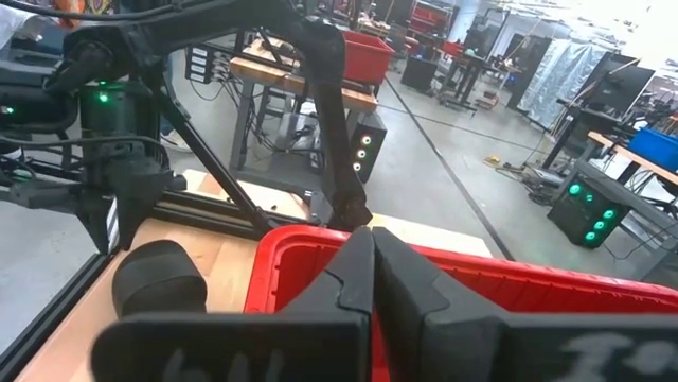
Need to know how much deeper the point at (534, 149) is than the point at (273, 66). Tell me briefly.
I'd say 2.97m.
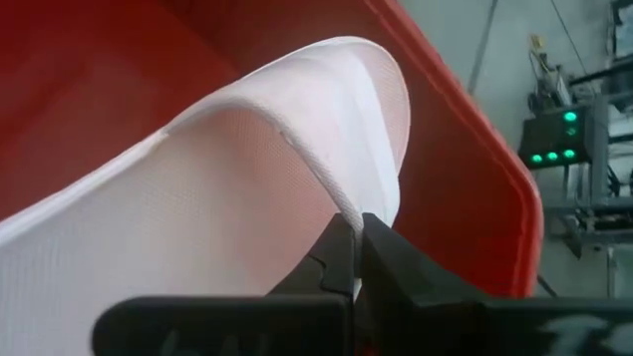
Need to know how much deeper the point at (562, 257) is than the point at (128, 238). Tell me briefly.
I'd say 3.09m.
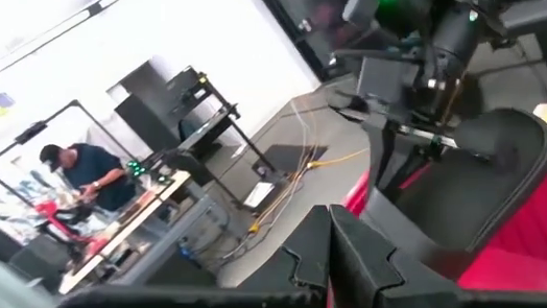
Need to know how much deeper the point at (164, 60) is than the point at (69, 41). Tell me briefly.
I'd say 0.72m.
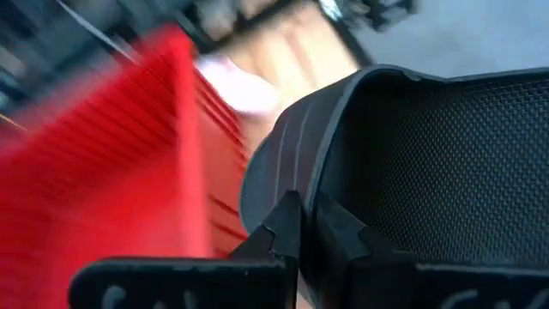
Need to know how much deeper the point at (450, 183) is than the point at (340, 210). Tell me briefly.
I'd say 0.05m.
